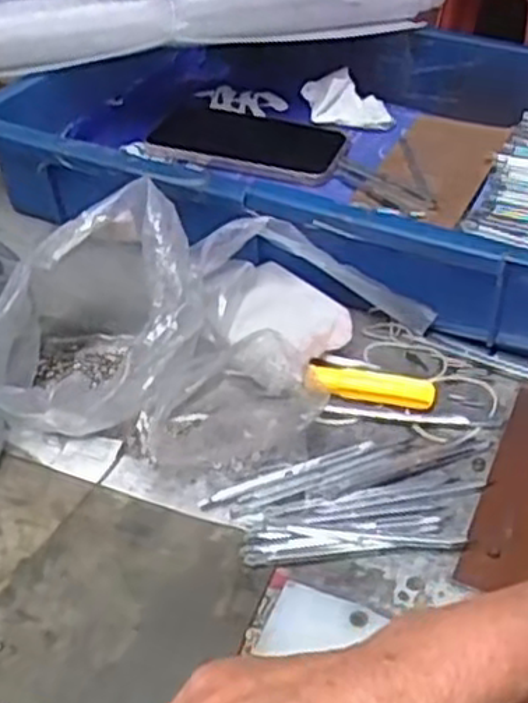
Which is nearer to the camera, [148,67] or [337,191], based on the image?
[337,191]

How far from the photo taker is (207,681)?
0.292m

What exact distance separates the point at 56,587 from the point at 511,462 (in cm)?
22.1

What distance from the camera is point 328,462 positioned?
17.68 inches

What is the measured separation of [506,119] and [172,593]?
0.451m

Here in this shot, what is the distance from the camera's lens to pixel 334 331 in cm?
48.8

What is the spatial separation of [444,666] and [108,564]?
0.178 meters

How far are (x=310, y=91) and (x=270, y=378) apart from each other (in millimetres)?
332

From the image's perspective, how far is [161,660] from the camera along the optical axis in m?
0.378

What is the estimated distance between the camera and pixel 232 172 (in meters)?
0.651

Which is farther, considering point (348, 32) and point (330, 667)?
point (348, 32)

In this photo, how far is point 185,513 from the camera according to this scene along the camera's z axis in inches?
17.04

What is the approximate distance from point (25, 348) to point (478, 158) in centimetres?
35.8

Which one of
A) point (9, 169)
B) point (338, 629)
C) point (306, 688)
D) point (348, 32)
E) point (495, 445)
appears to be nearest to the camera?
point (306, 688)

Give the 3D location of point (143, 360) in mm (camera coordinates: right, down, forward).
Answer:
(-58, 4, 446)

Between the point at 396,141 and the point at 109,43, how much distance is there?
0.221m

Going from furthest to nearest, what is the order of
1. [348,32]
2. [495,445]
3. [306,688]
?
[348,32], [495,445], [306,688]

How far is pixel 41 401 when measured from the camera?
0.446 metres

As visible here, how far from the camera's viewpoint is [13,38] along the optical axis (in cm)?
58.6

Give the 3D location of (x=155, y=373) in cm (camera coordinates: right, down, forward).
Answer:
(-5.3, 1.0, 45.1)

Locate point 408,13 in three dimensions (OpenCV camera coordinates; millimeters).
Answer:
(109, -256, 656)

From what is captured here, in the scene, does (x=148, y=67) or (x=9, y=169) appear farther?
(x=148, y=67)

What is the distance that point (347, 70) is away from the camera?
69.9 cm
